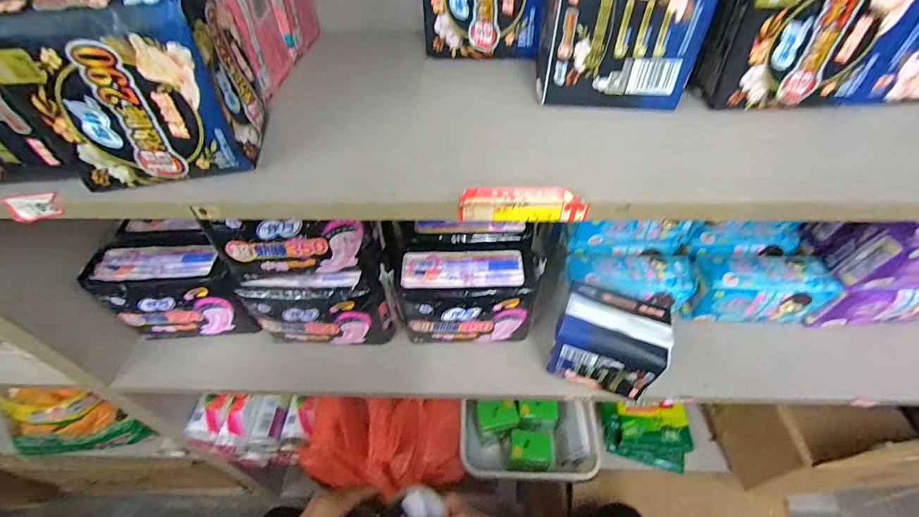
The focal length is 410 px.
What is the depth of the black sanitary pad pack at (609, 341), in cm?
48.9
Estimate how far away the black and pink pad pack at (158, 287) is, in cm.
54.1
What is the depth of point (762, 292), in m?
0.53
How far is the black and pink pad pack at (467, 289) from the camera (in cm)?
53.3
